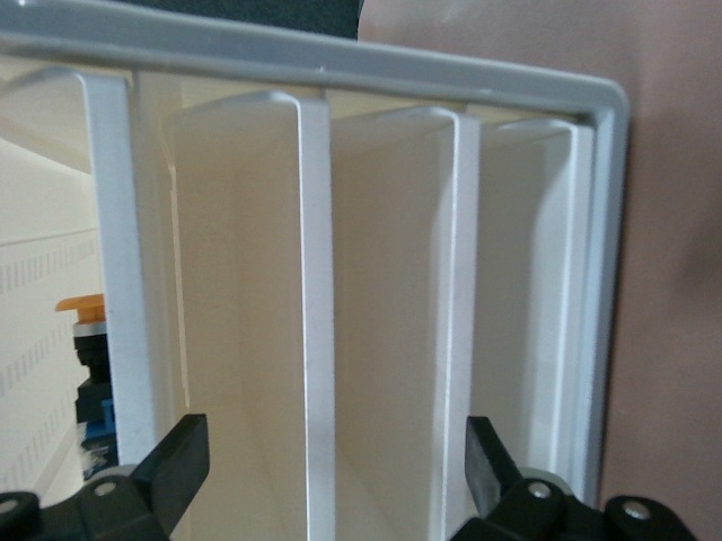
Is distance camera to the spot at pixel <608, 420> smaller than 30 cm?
Yes.
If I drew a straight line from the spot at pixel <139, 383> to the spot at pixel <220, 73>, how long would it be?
About 10.7 cm.
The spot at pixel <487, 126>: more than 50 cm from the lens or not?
No.
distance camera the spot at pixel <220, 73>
About 14.4 cm.
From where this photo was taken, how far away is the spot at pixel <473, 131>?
About 18.5 cm.
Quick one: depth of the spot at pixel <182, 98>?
About 16.4 cm.
